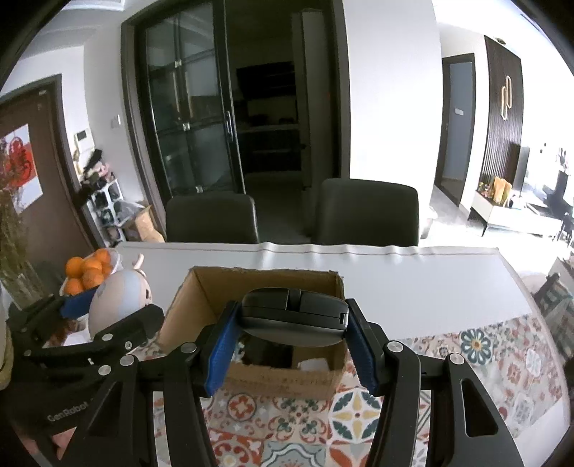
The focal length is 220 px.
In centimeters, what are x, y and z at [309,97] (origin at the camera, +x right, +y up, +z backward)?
(12.4, 97.6, -120.5)

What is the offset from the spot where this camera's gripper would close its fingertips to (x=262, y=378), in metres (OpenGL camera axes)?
(-0.033, -0.117, -0.096)

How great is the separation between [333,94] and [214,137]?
2.778 feet

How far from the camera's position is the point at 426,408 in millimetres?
238

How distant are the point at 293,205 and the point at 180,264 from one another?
184.5cm

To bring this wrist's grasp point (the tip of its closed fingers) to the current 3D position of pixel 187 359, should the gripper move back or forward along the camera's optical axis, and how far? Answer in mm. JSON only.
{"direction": "back", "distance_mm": 65}

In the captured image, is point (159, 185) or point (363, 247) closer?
point (363, 247)

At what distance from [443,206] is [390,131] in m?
1.92

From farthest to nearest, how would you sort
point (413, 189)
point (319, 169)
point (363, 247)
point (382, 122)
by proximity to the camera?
point (319, 169) → point (382, 122) → point (413, 189) → point (363, 247)

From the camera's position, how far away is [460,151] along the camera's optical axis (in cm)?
216.6

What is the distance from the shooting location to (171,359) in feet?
0.20

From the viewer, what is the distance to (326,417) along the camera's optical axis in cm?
26.3

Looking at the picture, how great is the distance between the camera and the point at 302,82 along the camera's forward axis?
3.826 feet

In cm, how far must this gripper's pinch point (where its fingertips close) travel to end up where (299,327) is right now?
3.9

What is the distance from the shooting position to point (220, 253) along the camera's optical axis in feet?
2.02

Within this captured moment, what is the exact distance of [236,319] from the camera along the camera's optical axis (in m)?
0.10

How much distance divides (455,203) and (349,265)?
2903 mm

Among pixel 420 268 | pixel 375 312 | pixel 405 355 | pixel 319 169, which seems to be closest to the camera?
pixel 405 355

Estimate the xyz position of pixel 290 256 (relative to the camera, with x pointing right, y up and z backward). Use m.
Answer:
(0.001, -0.024, -0.586)

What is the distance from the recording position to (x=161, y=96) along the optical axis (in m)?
1.13

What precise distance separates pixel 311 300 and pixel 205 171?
1.65 metres

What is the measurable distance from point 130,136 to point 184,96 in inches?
20.81

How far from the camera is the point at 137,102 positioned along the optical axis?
1.10 metres

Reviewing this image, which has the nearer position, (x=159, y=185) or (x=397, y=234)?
(x=397, y=234)

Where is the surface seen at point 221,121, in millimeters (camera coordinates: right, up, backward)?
(-461, 844, -1258)

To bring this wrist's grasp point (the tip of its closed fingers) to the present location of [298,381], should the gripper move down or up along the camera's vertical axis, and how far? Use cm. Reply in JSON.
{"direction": "down", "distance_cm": 11.3}

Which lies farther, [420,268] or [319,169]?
[319,169]
